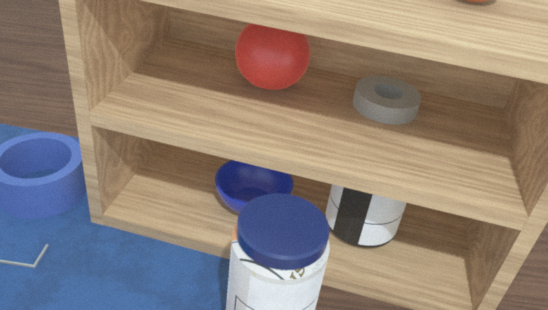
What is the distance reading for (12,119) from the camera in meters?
0.717

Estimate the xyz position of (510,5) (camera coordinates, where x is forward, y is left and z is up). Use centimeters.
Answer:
(44.8, -20.7, 13.1)

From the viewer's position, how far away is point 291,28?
388 millimetres

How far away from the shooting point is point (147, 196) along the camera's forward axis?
59.7cm

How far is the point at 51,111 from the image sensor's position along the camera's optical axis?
743mm

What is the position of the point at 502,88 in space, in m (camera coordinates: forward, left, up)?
(0.567, -0.253, 0.074)

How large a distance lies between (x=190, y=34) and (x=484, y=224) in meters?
0.403

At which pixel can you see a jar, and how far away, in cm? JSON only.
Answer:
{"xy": [278, 254], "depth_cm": 36.5}

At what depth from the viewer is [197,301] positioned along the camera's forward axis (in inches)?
19.93

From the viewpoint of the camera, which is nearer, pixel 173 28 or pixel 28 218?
pixel 28 218

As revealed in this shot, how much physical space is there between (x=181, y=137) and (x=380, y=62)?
252 mm

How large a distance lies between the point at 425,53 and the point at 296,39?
173mm

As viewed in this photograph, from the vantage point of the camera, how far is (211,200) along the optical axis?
60.4 cm

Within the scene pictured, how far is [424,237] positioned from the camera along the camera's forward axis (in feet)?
1.944

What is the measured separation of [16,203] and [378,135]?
0.394 metres

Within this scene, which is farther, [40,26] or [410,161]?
[40,26]

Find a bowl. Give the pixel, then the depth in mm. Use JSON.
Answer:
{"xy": [249, 183], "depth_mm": 626}

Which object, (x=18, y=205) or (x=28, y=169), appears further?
(x=28, y=169)

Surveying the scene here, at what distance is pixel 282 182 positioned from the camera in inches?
24.11
